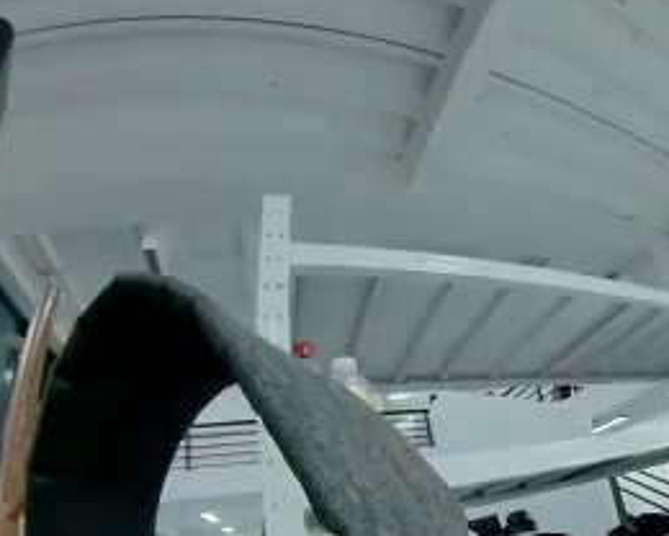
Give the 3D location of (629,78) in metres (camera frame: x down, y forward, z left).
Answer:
(-0.937, 1.420, -1.170)

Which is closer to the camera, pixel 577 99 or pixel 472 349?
pixel 472 349

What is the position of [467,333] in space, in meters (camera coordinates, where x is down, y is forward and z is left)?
(0.170, 1.028, -0.359)

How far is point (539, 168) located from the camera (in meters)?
1.842

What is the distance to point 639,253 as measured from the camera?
7.183 ft

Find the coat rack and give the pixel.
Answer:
(14,511)

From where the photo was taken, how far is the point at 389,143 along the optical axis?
69.83 inches

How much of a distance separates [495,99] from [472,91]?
0.933 ft

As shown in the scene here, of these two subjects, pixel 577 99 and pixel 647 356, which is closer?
pixel 647 356

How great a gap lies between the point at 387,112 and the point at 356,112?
123mm

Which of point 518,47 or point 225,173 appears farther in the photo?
point 225,173

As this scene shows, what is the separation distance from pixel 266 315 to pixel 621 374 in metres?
1.614

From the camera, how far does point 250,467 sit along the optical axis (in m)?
5.875

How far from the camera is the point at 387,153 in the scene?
5.936 ft

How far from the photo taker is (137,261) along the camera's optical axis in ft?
16.815

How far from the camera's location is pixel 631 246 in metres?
2.222

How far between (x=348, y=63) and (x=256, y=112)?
1.294ft

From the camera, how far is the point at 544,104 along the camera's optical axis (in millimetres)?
1582

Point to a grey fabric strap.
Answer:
(366,490)
